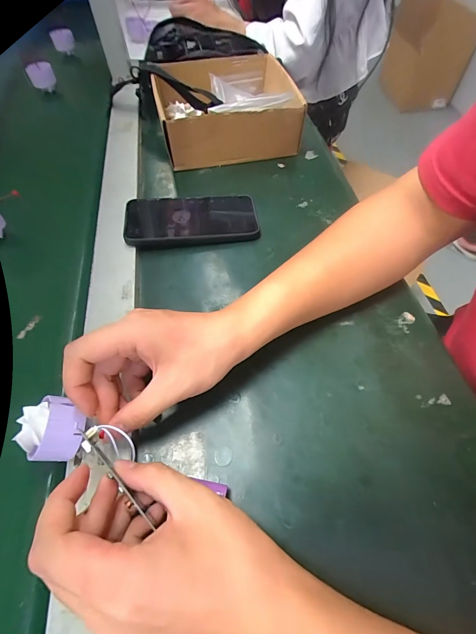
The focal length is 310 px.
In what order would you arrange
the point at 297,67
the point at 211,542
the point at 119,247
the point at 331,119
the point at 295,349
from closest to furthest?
1. the point at 211,542
2. the point at 295,349
3. the point at 119,247
4. the point at 297,67
5. the point at 331,119

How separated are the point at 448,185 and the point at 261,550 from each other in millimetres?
318

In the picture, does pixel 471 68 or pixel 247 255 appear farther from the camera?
pixel 471 68

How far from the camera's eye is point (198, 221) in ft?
1.250

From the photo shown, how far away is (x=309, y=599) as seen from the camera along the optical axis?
159 mm

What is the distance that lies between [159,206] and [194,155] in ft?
0.369

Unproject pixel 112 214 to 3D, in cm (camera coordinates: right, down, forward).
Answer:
(-16.2, -13.2, 39.7)

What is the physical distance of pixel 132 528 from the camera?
0.200 m

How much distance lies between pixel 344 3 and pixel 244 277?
2.282 feet

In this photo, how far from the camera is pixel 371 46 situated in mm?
739

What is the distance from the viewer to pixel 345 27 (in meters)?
0.694

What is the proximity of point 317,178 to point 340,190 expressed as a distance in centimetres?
4.3

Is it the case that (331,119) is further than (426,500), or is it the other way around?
(331,119)

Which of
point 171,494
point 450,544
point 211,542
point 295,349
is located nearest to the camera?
point 211,542

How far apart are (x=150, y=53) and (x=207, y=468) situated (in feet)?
2.011

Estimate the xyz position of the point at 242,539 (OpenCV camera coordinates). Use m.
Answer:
(0.002, 0.123, 0.170)

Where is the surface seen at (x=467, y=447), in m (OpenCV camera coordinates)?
(0.187, 0.107, 0.252)

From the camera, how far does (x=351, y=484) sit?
0.778 feet

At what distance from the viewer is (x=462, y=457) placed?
9.75 inches

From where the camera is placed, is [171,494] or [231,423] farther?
[231,423]

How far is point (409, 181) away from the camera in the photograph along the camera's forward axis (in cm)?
31.2

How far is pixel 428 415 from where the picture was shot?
10.48 inches

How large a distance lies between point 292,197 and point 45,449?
1.304ft
